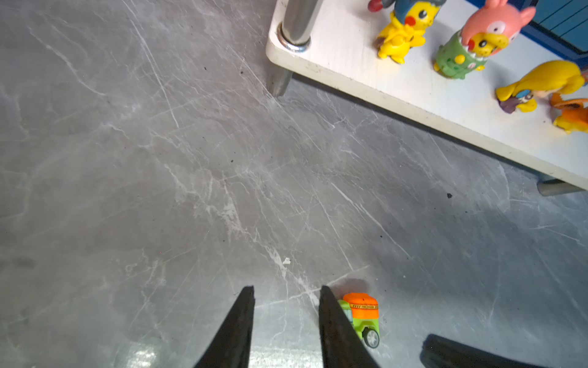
Operator: how far away is the surface at x=333, y=266 from the camera in this shot
Give it in cm. Return JSON.
Robot: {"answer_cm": 20.8}
Operator: Which is farther from the spot the photo was taken from, the surface at x=309, y=320 or the surface at x=284, y=103? Return JSON.
Robot: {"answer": "surface at x=284, y=103"}
Operator: What is the distance between the camera and the surface at x=276, y=195, in cm? Return JSON.
Robot: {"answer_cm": 20.8}
